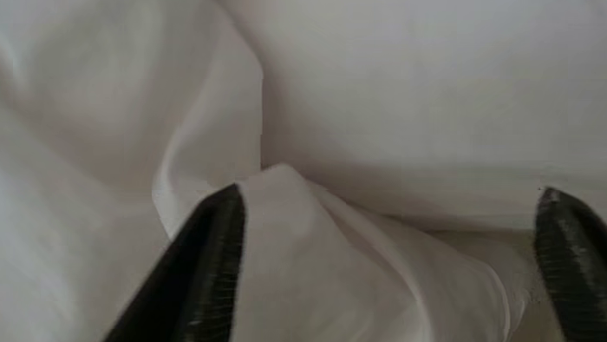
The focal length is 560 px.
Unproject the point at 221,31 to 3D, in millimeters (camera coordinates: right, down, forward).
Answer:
(-26, -45, 191)

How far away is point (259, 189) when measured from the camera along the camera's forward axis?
18.5 cm

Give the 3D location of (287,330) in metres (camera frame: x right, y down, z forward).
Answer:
(-0.006, 0.058, 0.199)

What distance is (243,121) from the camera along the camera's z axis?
19.0 cm

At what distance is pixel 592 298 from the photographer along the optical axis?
8.4 centimetres

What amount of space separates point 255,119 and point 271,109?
2.3 centimetres

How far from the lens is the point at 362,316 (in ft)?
0.69

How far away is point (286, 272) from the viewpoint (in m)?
0.19

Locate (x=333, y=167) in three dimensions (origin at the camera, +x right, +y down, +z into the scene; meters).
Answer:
(0.012, -0.001, 0.225)

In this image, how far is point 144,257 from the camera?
178 mm

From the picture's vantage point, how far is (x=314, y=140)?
21.8 cm

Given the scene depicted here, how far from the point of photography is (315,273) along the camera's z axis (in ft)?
0.63

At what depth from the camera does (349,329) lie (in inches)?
8.23
